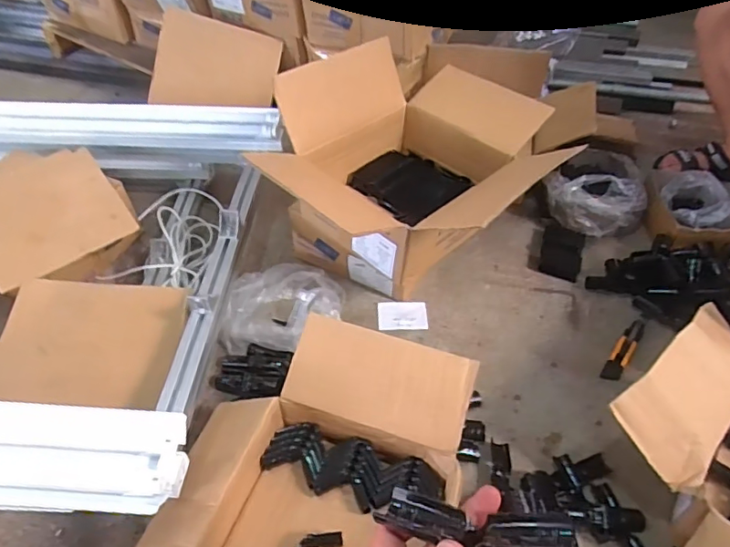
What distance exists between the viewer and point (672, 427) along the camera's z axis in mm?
716

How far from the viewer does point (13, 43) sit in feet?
6.161

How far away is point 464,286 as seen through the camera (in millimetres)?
1102

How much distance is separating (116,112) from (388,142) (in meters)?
0.662

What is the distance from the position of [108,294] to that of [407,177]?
2.084 feet

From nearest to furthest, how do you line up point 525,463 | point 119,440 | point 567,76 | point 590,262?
point 119,440
point 525,463
point 590,262
point 567,76

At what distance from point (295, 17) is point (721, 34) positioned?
41.09 inches

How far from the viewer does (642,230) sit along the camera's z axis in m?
1.242

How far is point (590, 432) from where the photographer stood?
86.2cm

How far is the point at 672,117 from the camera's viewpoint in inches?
65.95

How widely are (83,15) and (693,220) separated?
1.751 m

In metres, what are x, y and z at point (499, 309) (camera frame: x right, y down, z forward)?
(0.271, 0.073, 1.049)

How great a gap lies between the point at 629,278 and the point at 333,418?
703 mm

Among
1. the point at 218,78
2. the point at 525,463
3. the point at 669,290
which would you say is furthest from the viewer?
the point at 218,78

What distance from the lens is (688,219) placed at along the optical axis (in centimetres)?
114.9

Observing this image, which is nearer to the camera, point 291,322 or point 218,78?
point 291,322

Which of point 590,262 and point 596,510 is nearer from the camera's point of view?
point 596,510

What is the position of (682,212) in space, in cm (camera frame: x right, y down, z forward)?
(71.6, -13.7, 117.7)

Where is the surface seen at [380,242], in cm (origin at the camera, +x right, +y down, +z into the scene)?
(2.7, -5.2, 89.0)

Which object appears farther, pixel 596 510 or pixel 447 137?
pixel 447 137

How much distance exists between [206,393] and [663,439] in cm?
70.9

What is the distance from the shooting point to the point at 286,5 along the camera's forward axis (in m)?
1.303

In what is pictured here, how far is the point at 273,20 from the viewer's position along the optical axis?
1350 mm
